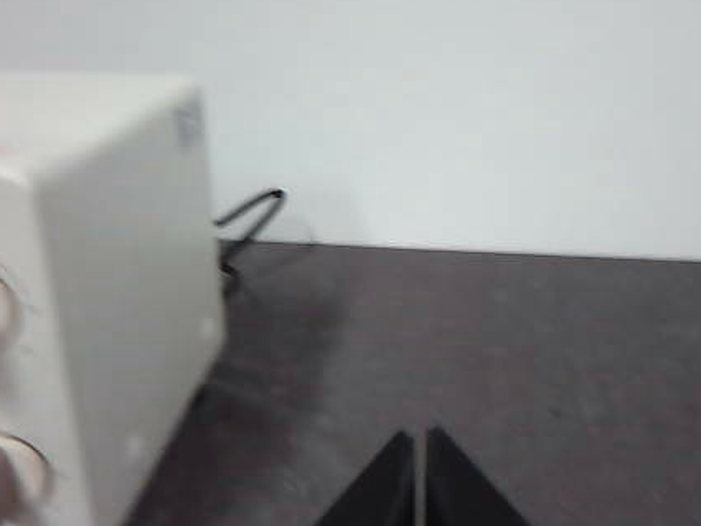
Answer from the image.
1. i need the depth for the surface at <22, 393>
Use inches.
11.7in
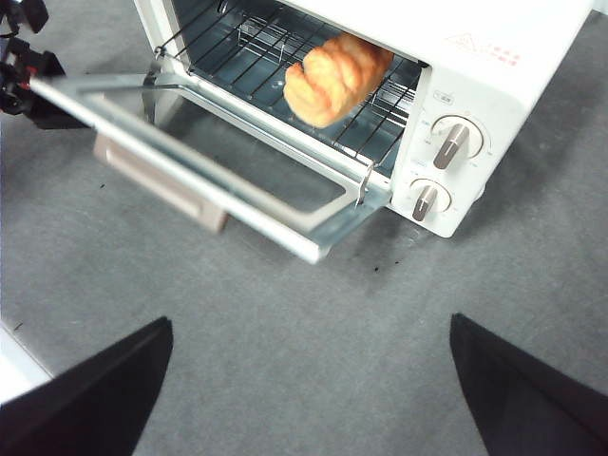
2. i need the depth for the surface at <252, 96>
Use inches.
18.7in
